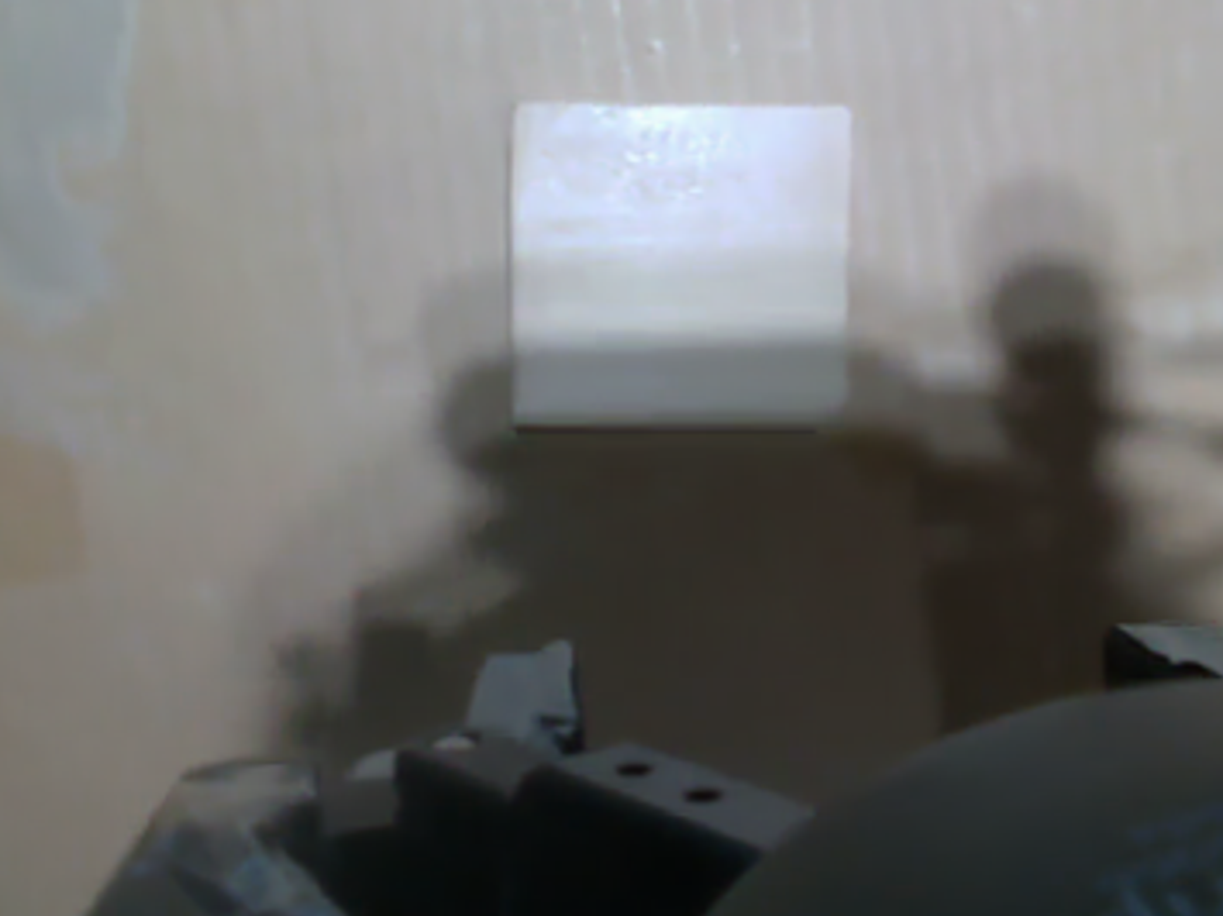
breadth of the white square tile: 5.8 cm
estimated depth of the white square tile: 27.3 cm
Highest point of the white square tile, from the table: 6.2 cm
